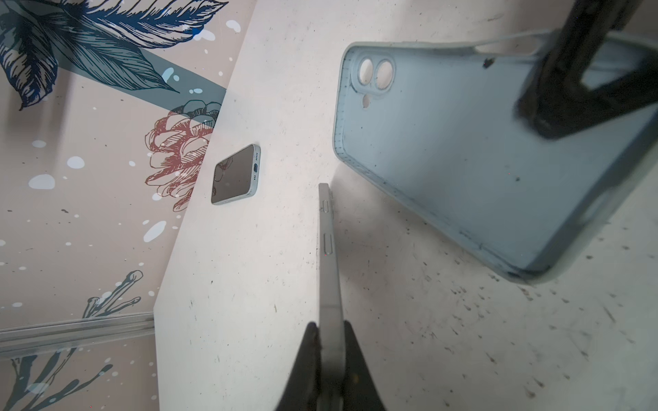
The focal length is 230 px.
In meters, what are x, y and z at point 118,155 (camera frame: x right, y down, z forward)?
(-0.426, -0.085, 0.470)

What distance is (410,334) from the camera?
15.1 cm

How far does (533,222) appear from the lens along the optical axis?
0.292 feet

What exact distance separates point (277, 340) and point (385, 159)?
21.1cm

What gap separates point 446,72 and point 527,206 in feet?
0.221

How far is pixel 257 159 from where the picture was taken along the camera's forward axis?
33.9 cm

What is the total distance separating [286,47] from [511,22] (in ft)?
0.943

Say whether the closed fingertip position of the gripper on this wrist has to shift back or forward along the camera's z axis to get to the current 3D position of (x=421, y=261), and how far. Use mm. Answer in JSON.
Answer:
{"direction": "forward", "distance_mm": 59}

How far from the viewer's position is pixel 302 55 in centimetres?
30.5

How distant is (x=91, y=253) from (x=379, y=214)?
672 mm

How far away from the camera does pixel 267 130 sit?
1.119 ft

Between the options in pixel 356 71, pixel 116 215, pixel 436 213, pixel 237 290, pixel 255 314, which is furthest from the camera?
pixel 116 215

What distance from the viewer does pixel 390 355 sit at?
0.518 feet

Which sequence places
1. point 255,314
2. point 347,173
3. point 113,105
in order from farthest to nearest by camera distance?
point 113,105, point 255,314, point 347,173

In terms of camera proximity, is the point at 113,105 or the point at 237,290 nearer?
the point at 237,290

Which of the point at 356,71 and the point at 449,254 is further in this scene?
the point at 356,71

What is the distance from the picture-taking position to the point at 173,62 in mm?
451

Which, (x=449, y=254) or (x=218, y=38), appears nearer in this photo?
(x=449, y=254)

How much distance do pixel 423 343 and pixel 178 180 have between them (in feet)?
1.943

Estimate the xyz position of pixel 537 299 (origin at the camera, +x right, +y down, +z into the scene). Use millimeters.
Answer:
(103, 46, 113)

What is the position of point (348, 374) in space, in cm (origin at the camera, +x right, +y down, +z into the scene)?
(0.6, 4.7, 6.7)

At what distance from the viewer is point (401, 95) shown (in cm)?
13.4

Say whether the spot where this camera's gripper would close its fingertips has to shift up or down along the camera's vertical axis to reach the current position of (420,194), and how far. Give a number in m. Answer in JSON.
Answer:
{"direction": "up", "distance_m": 0.054}

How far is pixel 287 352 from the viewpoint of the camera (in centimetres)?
23.1

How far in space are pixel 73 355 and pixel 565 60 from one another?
2.940ft

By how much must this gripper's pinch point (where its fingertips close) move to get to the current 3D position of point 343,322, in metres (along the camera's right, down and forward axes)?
(0.007, -0.009, -0.008)

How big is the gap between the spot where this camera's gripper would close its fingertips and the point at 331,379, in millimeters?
23
